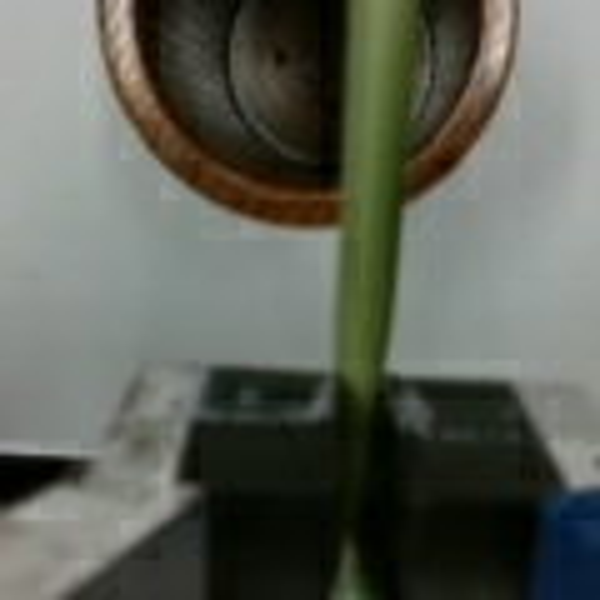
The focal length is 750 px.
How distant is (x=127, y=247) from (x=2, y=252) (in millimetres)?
54

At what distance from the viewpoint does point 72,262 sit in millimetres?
328

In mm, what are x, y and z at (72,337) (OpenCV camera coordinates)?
(-112, 6, 337)

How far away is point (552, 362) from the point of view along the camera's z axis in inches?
13.21

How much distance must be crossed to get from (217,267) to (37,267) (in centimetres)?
7.8

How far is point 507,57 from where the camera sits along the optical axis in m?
0.158

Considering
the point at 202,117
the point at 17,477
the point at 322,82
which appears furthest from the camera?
the point at 17,477

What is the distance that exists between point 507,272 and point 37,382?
8.43 inches

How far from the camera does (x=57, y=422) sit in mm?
349

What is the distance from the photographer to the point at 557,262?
0.324m

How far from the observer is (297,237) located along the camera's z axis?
32.0 centimetres

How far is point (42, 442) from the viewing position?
0.352 meters

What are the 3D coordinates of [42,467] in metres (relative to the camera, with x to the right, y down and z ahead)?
(-0.176, 0.090, 0.478)

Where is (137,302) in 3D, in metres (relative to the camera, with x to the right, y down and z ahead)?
(-0.082, -0.009, 0.332)

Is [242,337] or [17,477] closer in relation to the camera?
[242,337]

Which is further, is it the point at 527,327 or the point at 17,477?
the point at 17,477

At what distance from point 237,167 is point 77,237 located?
0.171 metres

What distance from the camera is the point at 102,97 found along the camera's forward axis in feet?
1.019

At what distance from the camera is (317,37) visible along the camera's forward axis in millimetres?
295

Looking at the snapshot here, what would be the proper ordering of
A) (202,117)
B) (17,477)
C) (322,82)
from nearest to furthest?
(202,117)
(322,82)
(17,477)

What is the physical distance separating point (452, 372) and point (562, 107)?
11.9 cm

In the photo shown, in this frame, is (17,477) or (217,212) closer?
(217,212)

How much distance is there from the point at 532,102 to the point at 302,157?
95 millimetres
